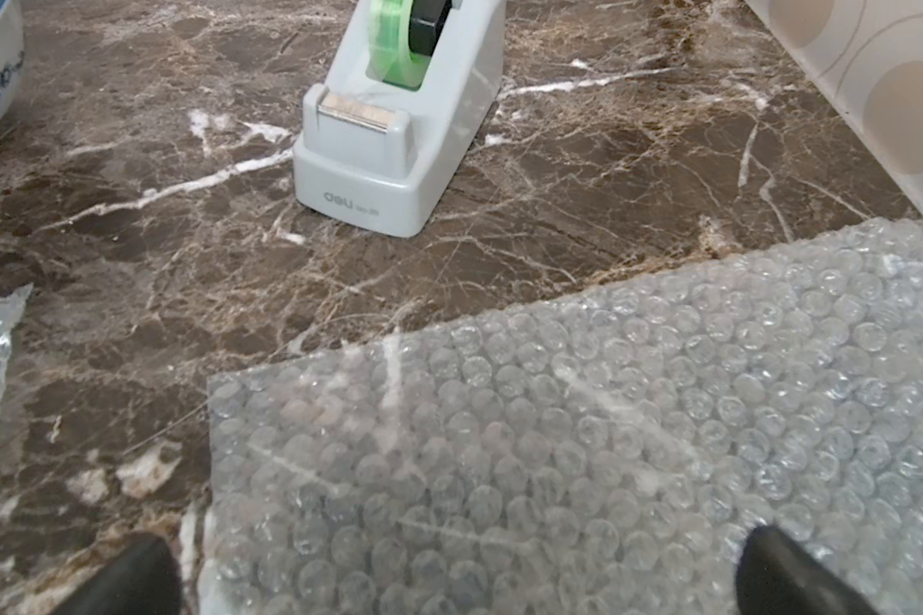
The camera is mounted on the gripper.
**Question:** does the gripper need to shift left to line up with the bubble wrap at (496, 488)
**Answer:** no

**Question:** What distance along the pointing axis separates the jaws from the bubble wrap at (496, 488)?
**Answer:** ~0.052 m

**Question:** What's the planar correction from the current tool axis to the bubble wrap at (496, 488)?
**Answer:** right by 0.010 m; down by 0.043 m

